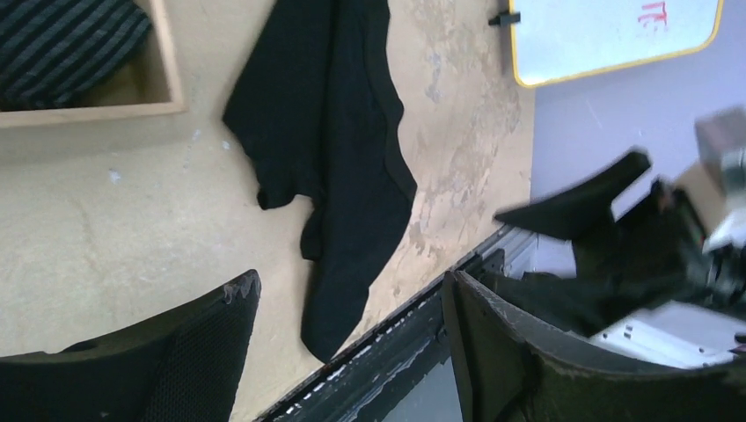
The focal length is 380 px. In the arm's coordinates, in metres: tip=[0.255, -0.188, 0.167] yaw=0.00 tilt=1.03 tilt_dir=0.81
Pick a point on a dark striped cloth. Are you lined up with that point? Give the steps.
Dark striped cloth: pixel (70, 40)
Spot straight below the gripper: (185, 226)
Error right in the image ≈ -0.063 m
Error up in the image ≈ 0.093 m
Image right, in the arm's axes = (cos(yaw), sin(yaw)) = (cos(0.00), sin(0.00)) = (1.000, 0.000)
Image up, in the arm's axes = (-sin(yaw), cos(yaw)) = (0.000, 1.000)
Move = error right · image right + error up · image up = -0.063 · (1.000, 0.000) + 0.093 · (0.000, 1.000) = (-0.063, 0.093) m
Goal = tip + move = (0.255, -0.188) + (-0.063, 0.093) = (0.192, -0.095) m
Distance to move = √((-0.063)² + 0.093²) = 0.112 m
Lined up (within 0.02 m)? 0.112 ≥ 0.02, so no
